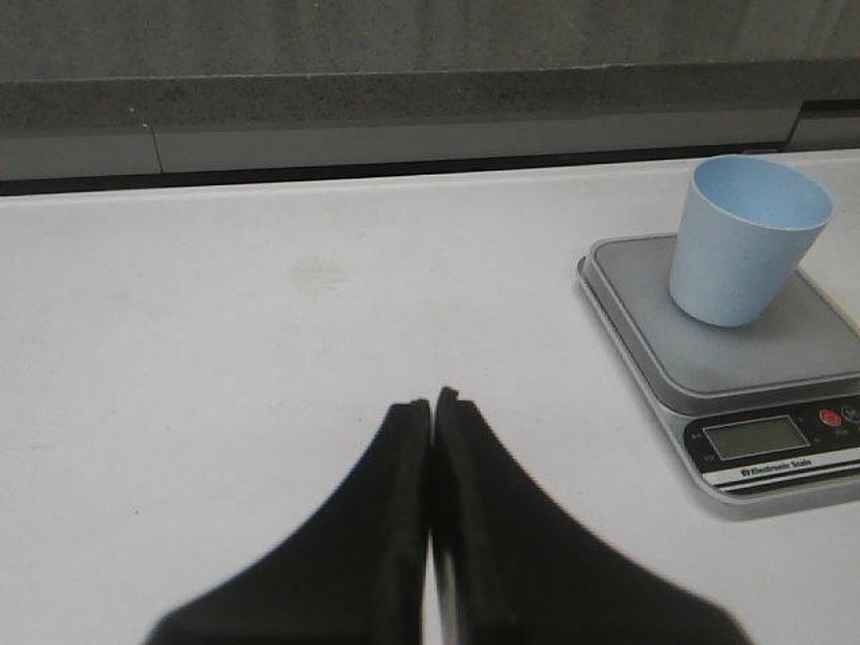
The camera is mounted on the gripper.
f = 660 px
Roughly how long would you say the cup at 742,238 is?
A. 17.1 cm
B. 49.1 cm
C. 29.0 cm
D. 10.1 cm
D

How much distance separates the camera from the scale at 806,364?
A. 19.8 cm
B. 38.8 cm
B

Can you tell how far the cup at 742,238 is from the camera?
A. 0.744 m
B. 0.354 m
B

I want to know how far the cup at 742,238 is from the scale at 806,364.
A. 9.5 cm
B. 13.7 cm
A

